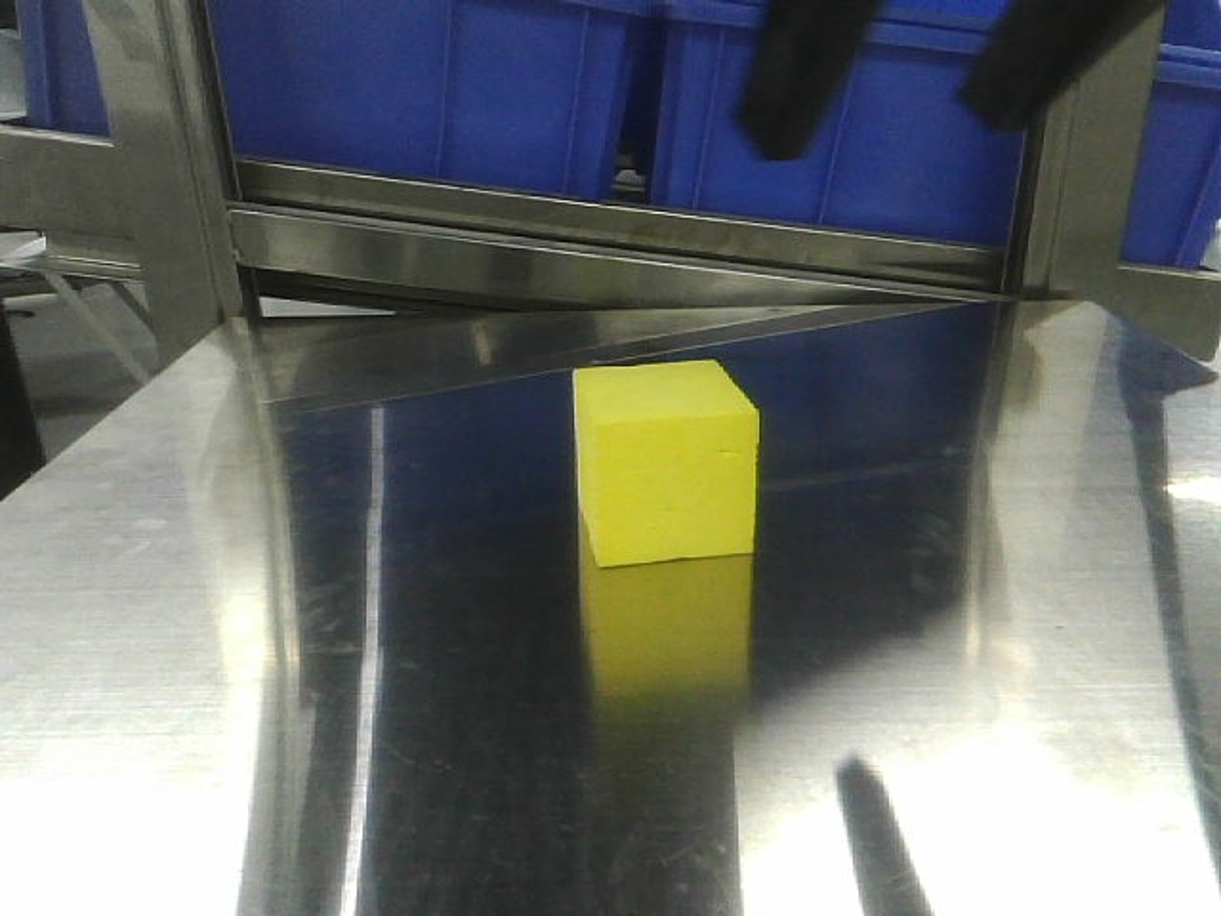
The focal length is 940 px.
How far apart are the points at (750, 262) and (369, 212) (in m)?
0.291
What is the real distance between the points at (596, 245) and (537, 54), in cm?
15.2
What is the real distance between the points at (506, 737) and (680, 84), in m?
0.577
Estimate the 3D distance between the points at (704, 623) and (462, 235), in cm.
43.3
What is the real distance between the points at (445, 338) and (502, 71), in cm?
21.3
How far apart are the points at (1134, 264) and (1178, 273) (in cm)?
3.5
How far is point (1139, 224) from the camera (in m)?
0.751
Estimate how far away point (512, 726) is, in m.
0.278
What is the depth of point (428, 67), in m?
0.717
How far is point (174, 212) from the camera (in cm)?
64.9
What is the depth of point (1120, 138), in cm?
64.5
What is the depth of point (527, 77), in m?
0.722
